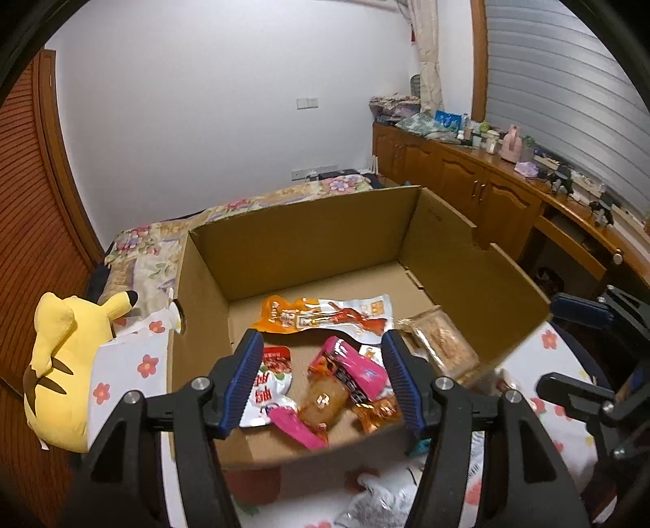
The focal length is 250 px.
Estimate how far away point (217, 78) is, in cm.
122.7
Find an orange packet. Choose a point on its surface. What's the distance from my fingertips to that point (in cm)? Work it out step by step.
Where the fingertips would meet: at (323, 334), depth ~ 13.1 cm
Orange packet: at (325, 314), depth ~ 29.2 cm
Ahead = object depth - fingertip depth = 29.2 - 13.1 = 16.1 cm
Right of the fingertips ~ 0.2 cm
Down from the fingertips ~ 1.9 cm
Straight-line distance = sqrt(ahead**2 + right**2 + down**2) = sqrt(16.1**2 + 0.2**2 + 1.9**2) = 16.2 cm
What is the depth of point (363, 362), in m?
0.232
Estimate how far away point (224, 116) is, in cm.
143.5
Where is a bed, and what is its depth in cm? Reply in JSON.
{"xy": [252, 202], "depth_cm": 116.7}
